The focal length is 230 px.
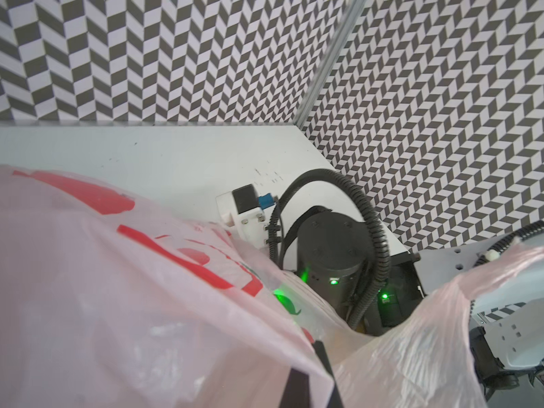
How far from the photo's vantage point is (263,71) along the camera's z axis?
64.5cm

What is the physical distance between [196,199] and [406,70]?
65.4 cm

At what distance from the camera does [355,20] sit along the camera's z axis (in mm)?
687

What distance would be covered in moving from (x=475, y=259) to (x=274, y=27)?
1.999ft

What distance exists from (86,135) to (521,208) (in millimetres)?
956

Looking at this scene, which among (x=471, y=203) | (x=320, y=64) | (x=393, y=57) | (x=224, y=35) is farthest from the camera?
(x=320, y=64)

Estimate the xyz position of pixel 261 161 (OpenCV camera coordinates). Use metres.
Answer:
(-0.021, -0.105, 0.632)

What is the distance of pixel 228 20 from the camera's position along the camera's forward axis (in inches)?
19.42

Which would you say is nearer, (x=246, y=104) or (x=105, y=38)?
(x=105, y=38)

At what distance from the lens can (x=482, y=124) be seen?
532 mm

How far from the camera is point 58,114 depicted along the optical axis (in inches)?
16.99

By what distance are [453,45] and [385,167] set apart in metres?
0.326

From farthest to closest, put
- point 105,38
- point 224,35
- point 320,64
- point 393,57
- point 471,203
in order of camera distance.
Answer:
point 320,64
point 393,57
point 471,203
point 224,35
point 105,38

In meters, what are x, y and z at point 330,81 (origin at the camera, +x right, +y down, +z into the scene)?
(0.207, -0.390, 0.783)

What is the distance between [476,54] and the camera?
0.517m

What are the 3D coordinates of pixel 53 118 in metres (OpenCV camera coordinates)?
(-0.357, -0.131, 0.430)

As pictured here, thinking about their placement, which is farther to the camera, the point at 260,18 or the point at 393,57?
the point at 393,57

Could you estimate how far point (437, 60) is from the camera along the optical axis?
572mm

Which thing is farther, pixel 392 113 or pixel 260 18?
pixel 392 113

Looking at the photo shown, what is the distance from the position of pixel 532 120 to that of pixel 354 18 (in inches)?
20.81

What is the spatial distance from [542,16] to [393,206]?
503 mm

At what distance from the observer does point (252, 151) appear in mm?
642

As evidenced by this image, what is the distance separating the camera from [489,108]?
51.8cm
